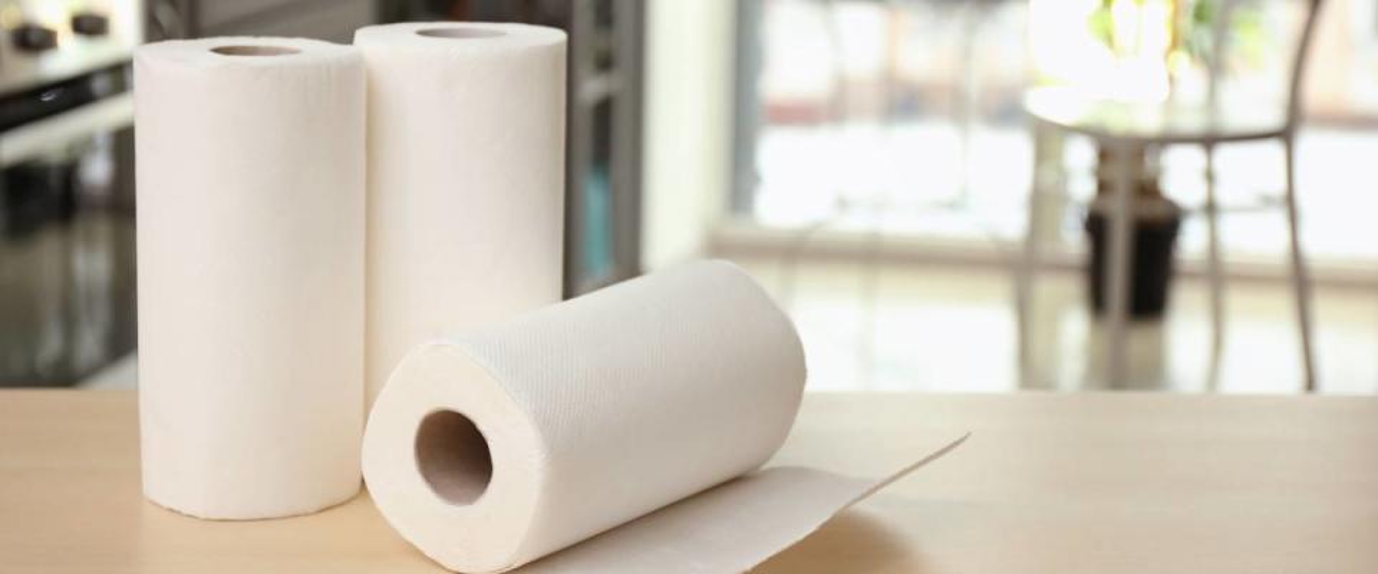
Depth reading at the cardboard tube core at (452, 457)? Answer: 1.39 metres
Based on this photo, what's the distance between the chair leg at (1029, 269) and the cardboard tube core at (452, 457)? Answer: 2.90 metres
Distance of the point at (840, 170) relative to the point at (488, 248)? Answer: 3.87 metres
